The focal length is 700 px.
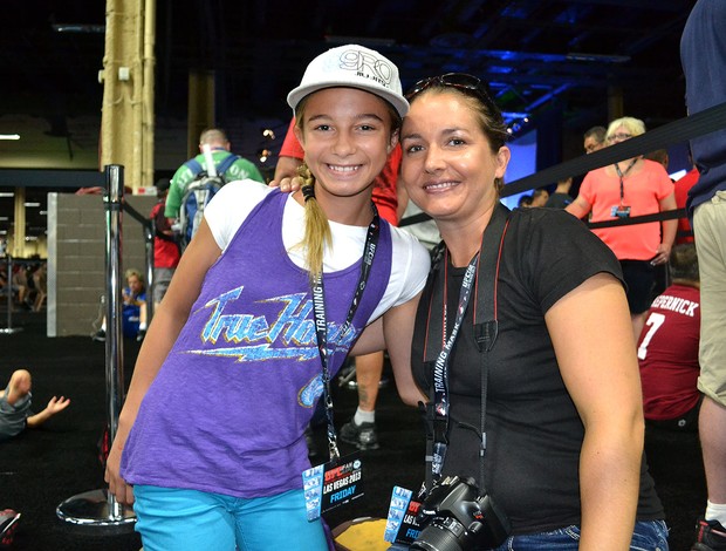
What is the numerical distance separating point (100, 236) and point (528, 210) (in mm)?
8761

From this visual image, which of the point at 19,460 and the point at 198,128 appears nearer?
the point at 19,460

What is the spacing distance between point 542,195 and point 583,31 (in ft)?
26.9

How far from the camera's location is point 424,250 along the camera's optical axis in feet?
5.65

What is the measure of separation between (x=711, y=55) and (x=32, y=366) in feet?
19.8

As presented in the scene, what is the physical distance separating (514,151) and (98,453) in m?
16.5

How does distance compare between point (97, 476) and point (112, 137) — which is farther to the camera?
point (112, 137)

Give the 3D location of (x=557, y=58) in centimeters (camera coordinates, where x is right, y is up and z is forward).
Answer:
(448, 499, 1605)

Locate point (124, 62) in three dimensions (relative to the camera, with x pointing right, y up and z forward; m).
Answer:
(-3.28, 2.92, 9.61)

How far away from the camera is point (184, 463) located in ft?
4.66

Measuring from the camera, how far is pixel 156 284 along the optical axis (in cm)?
693

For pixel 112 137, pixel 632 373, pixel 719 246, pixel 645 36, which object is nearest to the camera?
pixel 632 373

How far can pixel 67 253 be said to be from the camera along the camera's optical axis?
30.1 feet

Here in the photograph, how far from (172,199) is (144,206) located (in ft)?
15.9

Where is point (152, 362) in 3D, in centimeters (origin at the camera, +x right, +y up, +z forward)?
(-49, -20, 163)

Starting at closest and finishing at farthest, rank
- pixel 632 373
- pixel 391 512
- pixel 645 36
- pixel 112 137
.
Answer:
1. pixel 632 373
2. pixel 391 512
3. pixel 112 137
4. pixel 645 36

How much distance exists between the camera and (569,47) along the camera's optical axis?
52.2 feet

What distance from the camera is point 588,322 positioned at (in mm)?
1197

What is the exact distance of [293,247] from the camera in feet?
5.05

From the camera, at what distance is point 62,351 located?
24.7 feet

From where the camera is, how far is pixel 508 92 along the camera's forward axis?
19828 millimetres

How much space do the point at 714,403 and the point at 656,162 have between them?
2743mm

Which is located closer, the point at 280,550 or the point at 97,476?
the point at 280,550
